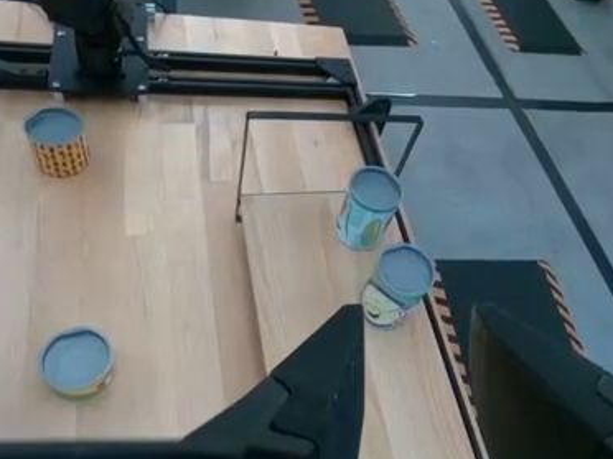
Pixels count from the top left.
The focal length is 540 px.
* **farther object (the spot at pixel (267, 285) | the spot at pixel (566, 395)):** spot at pixel (267, 285)
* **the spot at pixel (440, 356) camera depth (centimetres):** 59.2
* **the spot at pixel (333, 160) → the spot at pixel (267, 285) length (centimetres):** 26.6
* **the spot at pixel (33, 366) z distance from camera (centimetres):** 56.2
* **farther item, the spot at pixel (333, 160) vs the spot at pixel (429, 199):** spot at pixel (429, 199)
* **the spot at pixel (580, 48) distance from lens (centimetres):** 287.9
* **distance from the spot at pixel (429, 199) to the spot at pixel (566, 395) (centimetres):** 197.6
